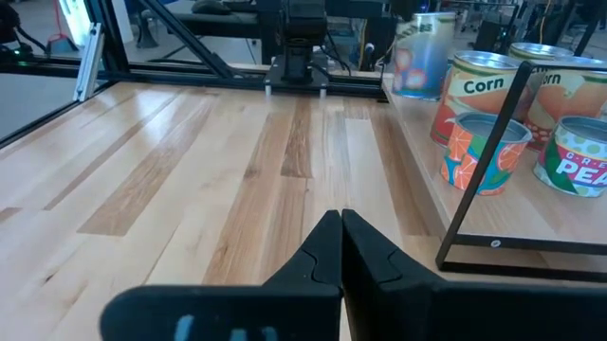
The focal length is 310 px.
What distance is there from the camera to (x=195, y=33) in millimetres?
997

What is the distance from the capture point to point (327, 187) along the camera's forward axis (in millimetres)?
376

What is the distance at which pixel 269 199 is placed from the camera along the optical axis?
0.352 m

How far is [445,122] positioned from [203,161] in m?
0.311

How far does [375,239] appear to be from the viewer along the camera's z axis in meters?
0.080

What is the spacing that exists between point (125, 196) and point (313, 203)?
211 mm

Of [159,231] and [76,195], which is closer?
[159,231]

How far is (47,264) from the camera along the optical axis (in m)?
0.264

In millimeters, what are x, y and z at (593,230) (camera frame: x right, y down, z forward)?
(253, 52, 269)

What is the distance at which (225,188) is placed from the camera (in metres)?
0.363

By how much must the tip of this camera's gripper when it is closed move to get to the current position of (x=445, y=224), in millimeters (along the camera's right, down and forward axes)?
(116, 30, 169)

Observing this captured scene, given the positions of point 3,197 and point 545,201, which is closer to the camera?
point 545,201

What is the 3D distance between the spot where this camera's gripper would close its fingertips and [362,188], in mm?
273

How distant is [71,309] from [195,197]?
0.148 m

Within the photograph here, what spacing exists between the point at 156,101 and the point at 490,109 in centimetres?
53.0

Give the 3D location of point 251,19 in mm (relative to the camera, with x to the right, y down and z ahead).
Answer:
(-174, -490, 981)

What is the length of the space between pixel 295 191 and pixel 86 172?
0.845 feet

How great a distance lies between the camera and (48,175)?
365 mm

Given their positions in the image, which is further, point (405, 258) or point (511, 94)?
point (511, 94)

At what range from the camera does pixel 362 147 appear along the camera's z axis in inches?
18.12

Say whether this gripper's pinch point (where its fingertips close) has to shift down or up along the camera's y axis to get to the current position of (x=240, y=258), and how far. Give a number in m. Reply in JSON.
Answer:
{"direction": "down", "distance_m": 0.060}

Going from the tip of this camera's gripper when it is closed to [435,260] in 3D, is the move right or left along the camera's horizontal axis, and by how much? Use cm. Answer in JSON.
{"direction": "right", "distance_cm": 11.2}

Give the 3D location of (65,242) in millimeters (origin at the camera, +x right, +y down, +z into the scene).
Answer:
(-225, 66, 285)

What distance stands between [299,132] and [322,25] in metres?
0.205

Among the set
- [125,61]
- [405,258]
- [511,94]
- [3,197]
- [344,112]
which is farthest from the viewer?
[125,61]

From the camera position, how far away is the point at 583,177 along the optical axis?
0.989ft

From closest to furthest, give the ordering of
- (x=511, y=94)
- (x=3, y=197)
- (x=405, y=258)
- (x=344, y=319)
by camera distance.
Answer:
(x=405, y=258) < (x=511, y=94) < (x=344, y=319) < (x=3, y=197)
